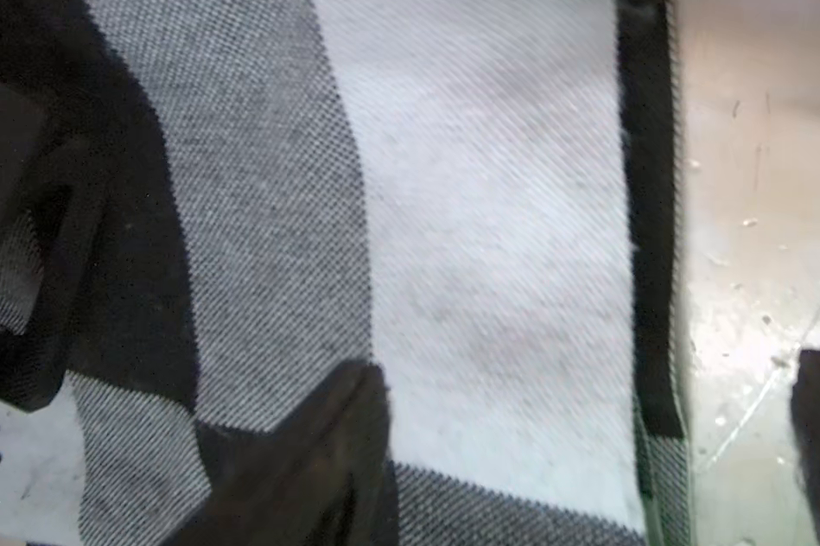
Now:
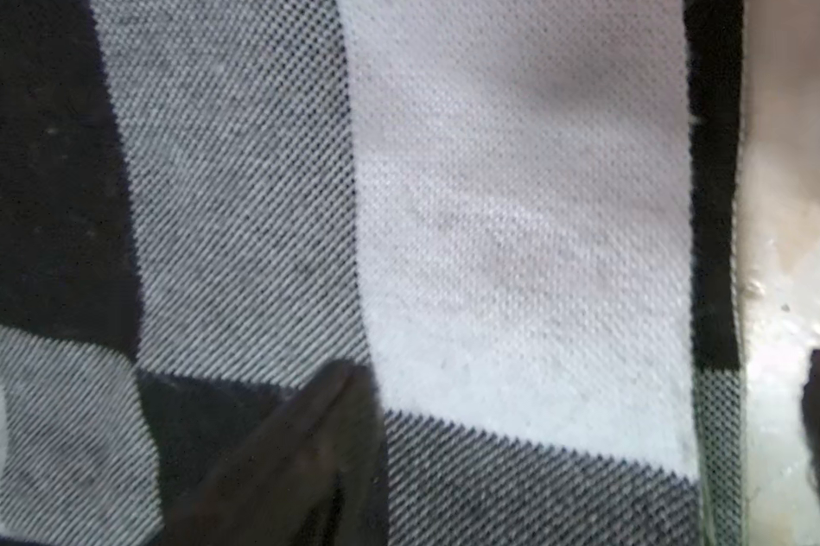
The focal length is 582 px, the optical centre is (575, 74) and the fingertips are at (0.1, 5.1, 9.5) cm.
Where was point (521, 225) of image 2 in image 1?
[501, 321]
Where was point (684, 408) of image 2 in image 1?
[629, 476]
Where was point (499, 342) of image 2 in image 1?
[483, 416]
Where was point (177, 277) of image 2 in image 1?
[227, 346]
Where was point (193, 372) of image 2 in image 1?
[240, 425]
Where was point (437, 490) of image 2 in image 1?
[438, 531]
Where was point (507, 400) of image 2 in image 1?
[491, 462]
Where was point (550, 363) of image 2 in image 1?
[523, 435]
